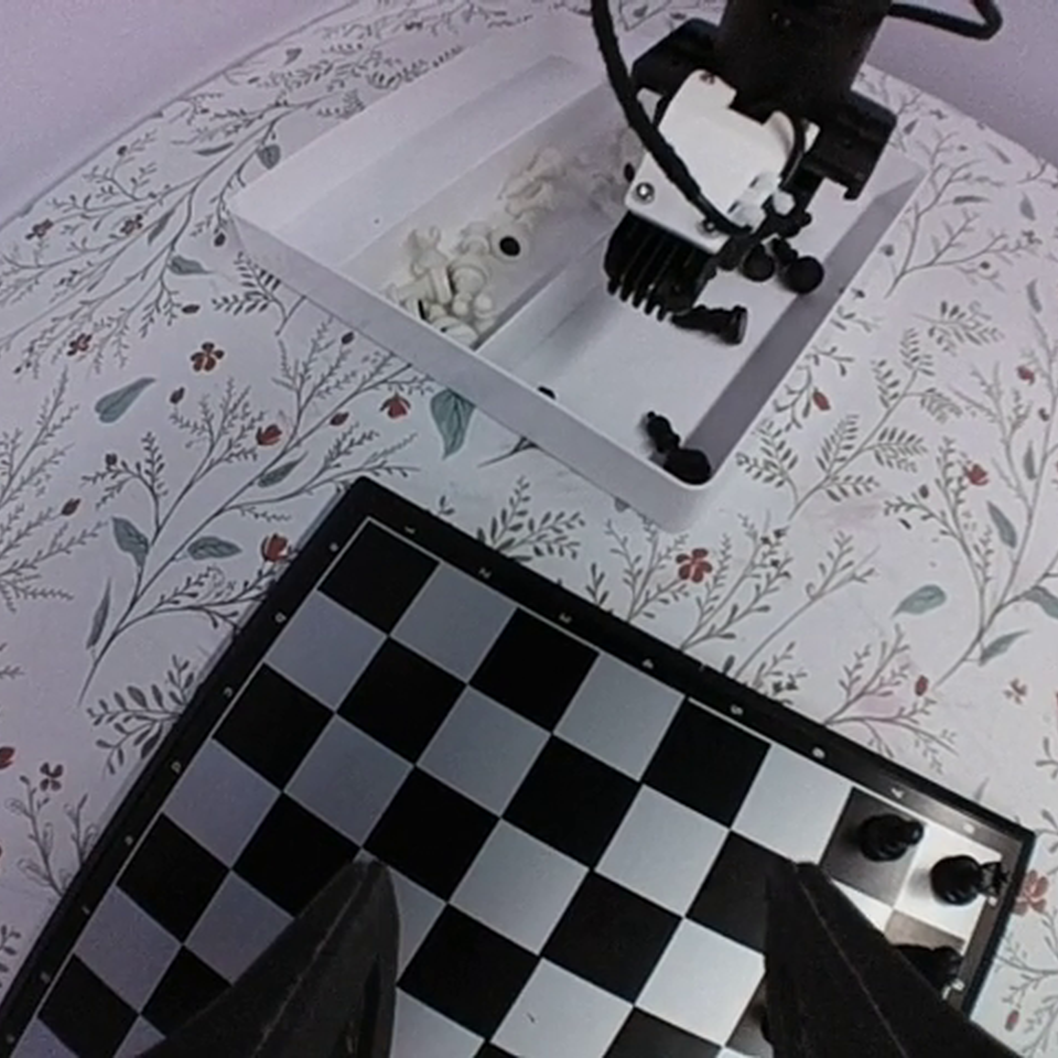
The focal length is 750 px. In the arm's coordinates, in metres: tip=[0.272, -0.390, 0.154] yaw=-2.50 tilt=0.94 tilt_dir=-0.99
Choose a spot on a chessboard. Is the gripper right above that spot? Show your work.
Chessboard: pixel (580, 803)
Where the gripper would land: (552, 894)
Offset right in the image: about 0.009 m
Offset up in the image: about 0.029 m
Image right, in the arm's axes = (cos(yaw), sin(yaw)) = (cos(-2.50), sin(-2.50)) = (-0.801, -0.598)
Image up, in the arm's axes = (-sin(yaw), cos(yaw)) = (0.598, -0.801)
Move = offset right * image right + offset up * image up = 0.009 * (-0.801, -0.598) + 0.029 * (0.598, -0.801) = (0.010, -0.029) m
Goal = tip + move = (0.272, -0.390) + (0.010, -0.029) = (0.282, -0.419) m
Length of the move = sqrt(0.010^2 + (-0.029)^2) = 0.031 m
Lined up (within 0.02 m)? 0.031 >= 0.02, so no
